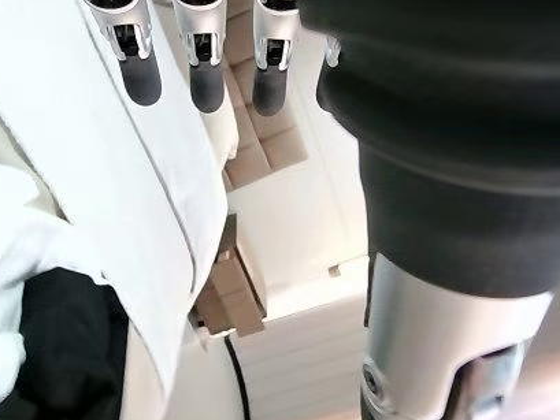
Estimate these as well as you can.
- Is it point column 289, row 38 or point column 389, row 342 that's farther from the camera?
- Point column 289, row 38
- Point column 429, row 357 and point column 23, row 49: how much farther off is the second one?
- About 45.0 centimeters
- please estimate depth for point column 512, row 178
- About 5.2 centimeters
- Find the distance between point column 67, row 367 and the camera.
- About 29.3 centimeters
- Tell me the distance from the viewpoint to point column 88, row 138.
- About 61.4 centimeters
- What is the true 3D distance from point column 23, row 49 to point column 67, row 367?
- About 43.2 centimeters
